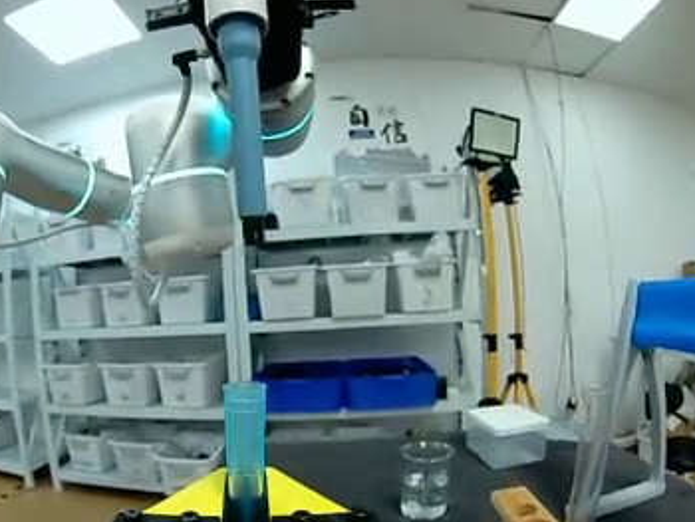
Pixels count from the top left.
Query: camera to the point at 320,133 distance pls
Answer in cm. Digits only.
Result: 255.0
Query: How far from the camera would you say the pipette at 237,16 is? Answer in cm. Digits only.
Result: 14.1
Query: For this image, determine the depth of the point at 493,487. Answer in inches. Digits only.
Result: 19.7
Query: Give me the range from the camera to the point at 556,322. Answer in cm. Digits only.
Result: 246.7
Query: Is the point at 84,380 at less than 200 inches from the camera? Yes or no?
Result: yes
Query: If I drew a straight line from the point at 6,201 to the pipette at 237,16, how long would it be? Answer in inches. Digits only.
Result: 100.1
